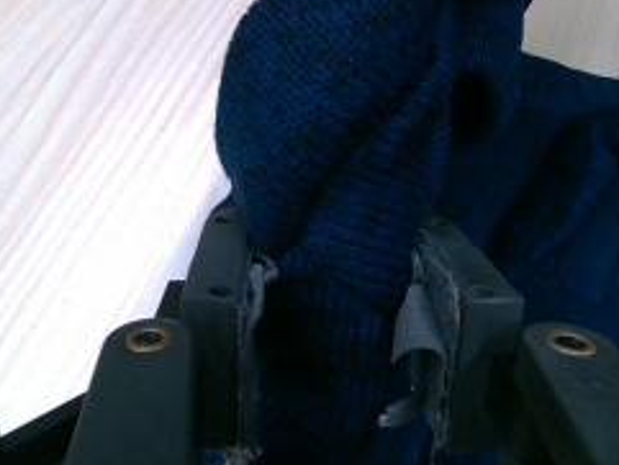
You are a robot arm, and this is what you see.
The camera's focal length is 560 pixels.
(1) How much farther than the spot at (x=142, y=396) is the spot at (x=363, y=432) from the camera, in cm?
Solution: 3.7 cm
(2) Which is farther away in this picture, the spot at (x=98, y=435) or the spot at (x=432, y=114)?
Solution: the spot at (x=432, y=114)
(3) What's the depth to the spot at (x=563, y=80), in cm?
Solution: 23.2 cm
(4) At what distance from the camera does the spot at (x=178, y=181) appear, in cm?
Solution: 22.2 cm
